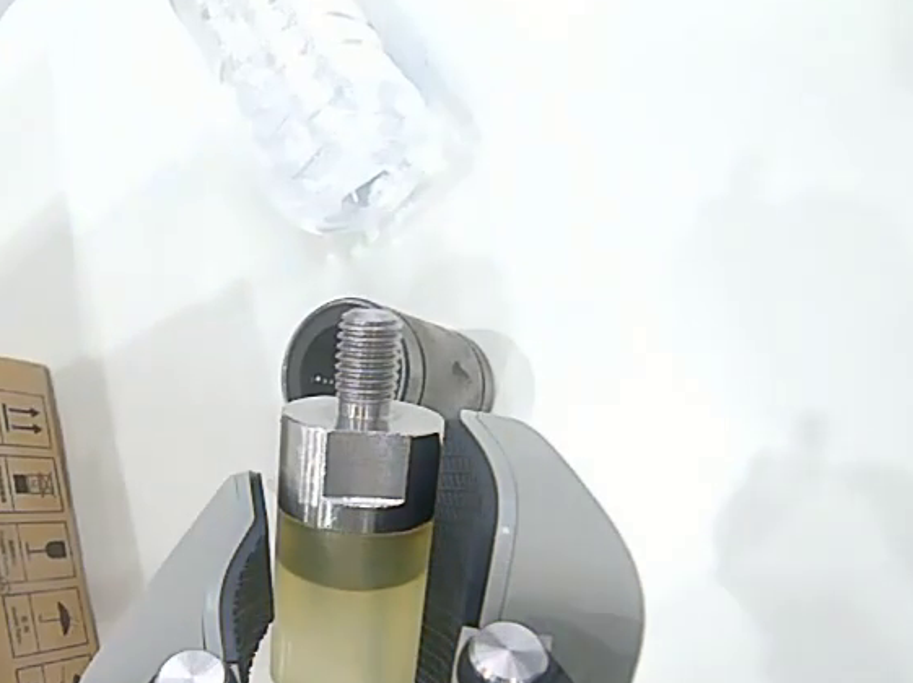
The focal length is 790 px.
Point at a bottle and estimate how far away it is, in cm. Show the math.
Location: (349, 142)
Opposite edges: (233, 97), (363, 13)
Size in pixels = √((363 − 233)² + (97 − 13)²) = 155 px
Real size ≈ 6.2 cm
Distance from the camera = focal length × real size / size in pixels = 790 × 6.2 / 155 = 31.6 cm
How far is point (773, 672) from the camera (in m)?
0.252
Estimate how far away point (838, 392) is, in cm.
24.4
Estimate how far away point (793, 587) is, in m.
0.250
